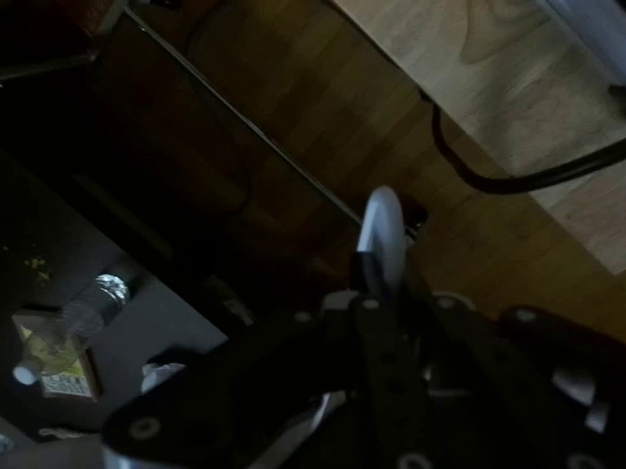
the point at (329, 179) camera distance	101.3 centimetres.
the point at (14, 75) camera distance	72.4 centimetres.
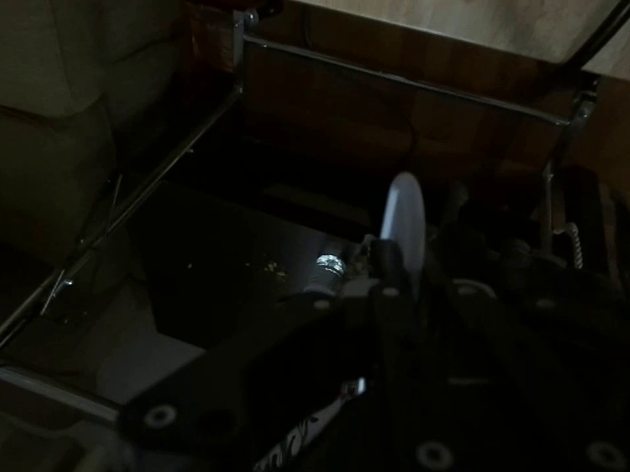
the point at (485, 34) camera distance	29.5 centimetres.
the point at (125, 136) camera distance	101.2 centimetres.
